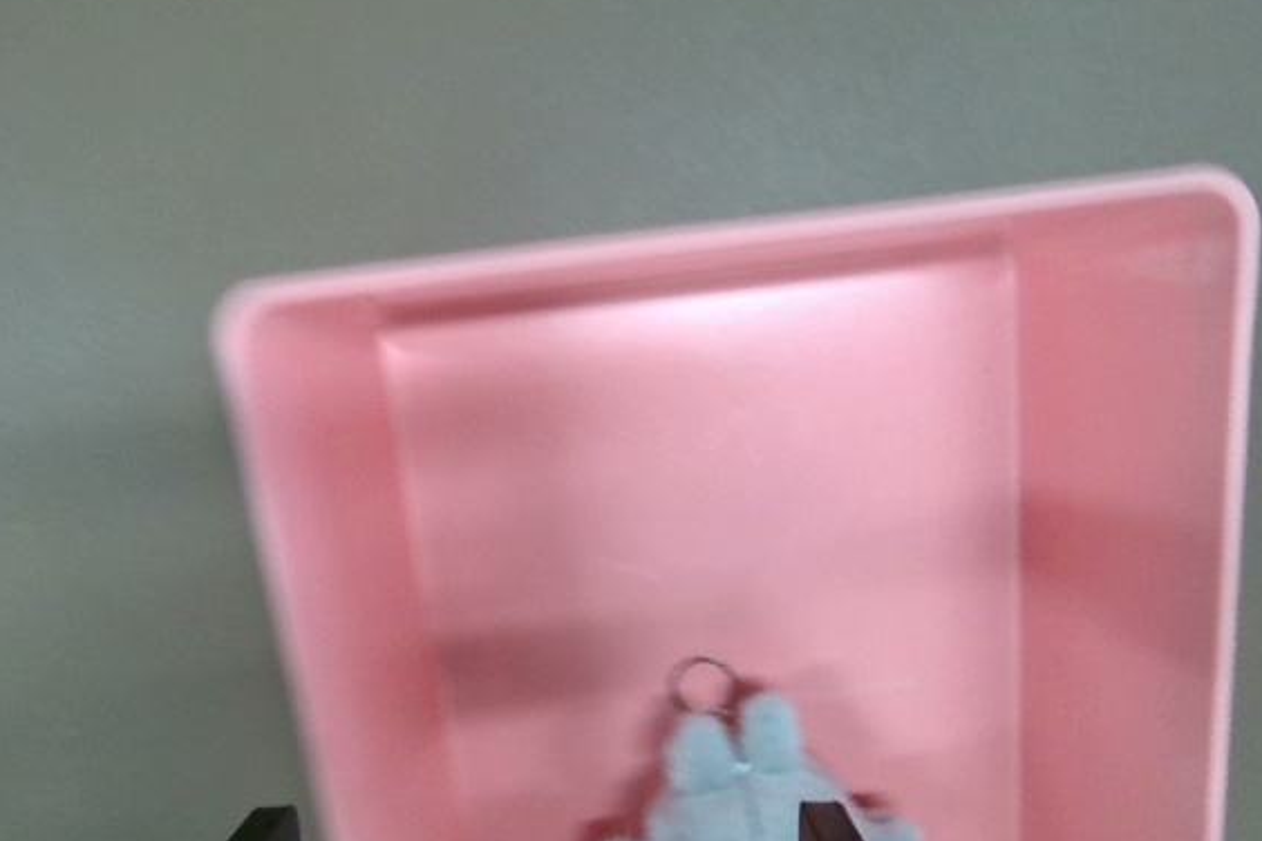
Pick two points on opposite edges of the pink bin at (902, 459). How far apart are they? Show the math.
Real size: about 24.0 cm
Edge pixels: (293, 682), (1235, 569)
Apparent size = sqrt((1235 - 293)^2 + (682 - 569)^2) = 949 px
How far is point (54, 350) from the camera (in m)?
0.300
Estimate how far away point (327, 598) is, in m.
0.246
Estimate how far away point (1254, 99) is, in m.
0.276
